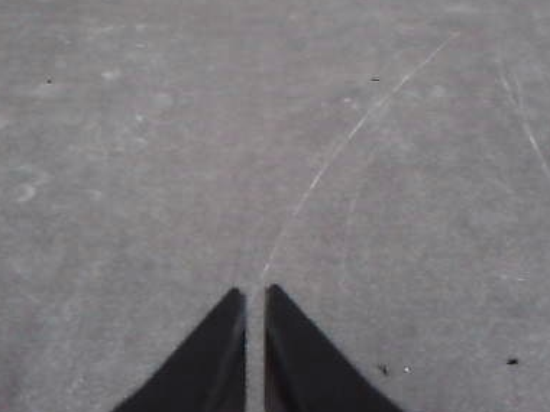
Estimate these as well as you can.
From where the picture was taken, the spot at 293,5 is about 57.6 cm away.
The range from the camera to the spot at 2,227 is 31.7 cm.
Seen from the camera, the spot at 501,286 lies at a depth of 30.8 cm.
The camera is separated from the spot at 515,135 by 41.7 cm.
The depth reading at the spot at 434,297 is 30.0 cm.
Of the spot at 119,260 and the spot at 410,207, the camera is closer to the spot at 119,260.
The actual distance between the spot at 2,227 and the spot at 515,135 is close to 30.7 cm.
